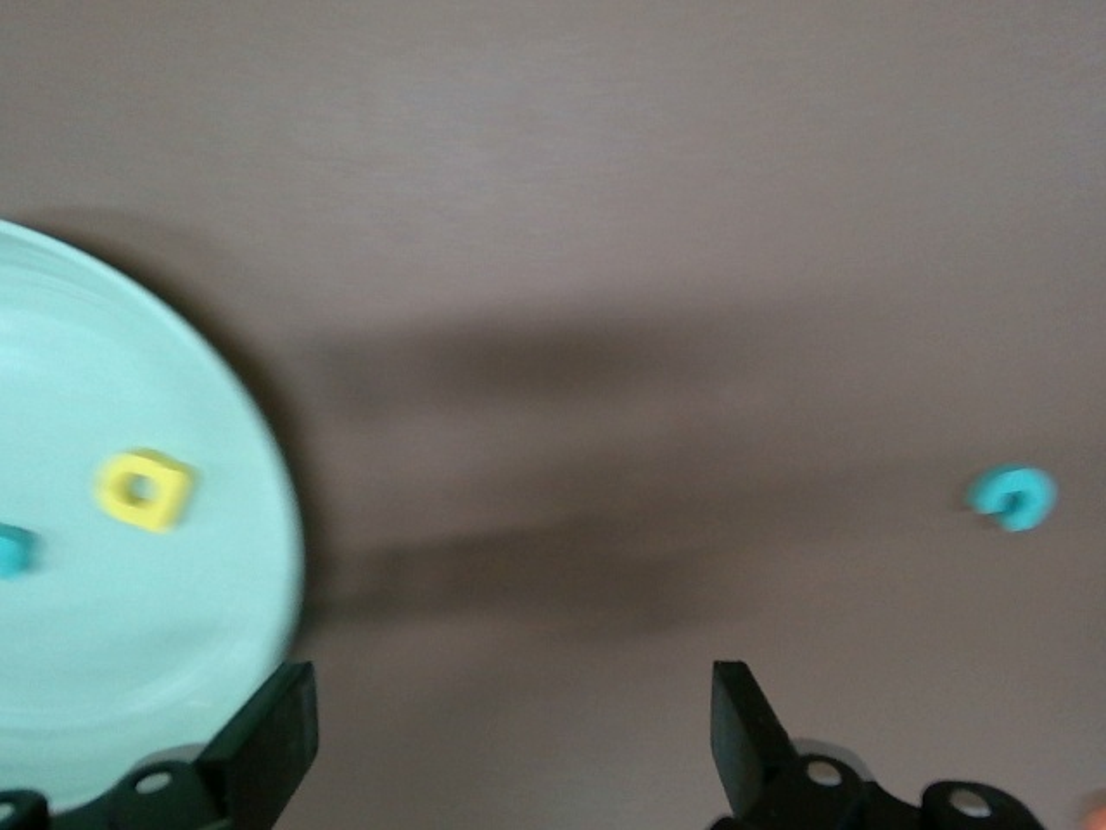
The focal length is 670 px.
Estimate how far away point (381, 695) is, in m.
0.252
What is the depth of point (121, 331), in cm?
20.3
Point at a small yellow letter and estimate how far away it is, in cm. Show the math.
Location: (144, 488)
Edge pixels: (101, 474), (186, 502)
Size in pixels = sqrt((186 - 101)^2 + (502 - 474)^2) = 89 px
Actual size ≈ 2.7 cm
Depth = focal length * actual size / size in pixels = 670 * 2.7 / 89 = 20.3 cm
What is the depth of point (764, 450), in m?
0.239
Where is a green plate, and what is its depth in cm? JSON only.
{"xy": [151, 583], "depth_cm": 22.9}
